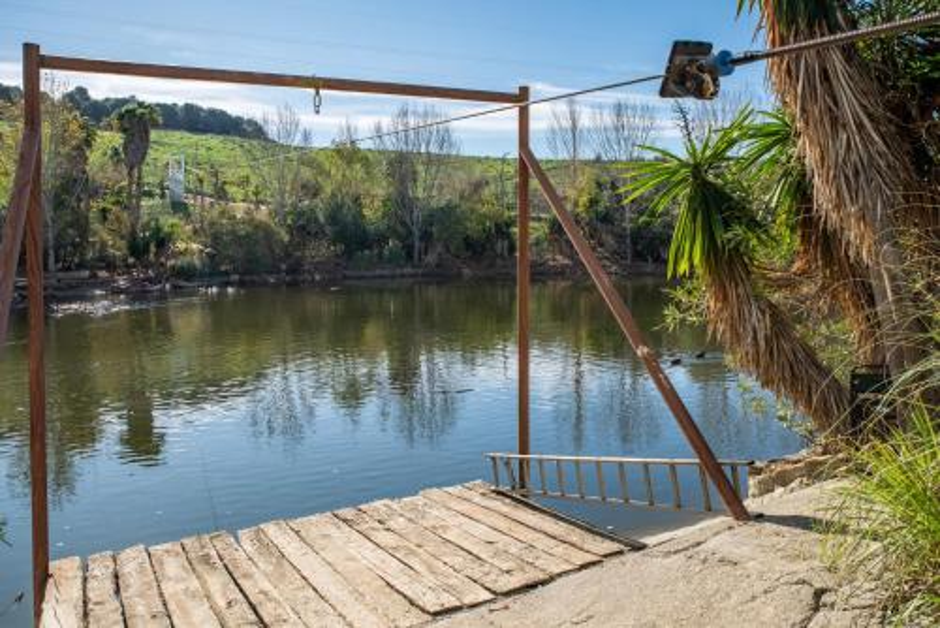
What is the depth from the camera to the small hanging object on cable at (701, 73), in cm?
321.5
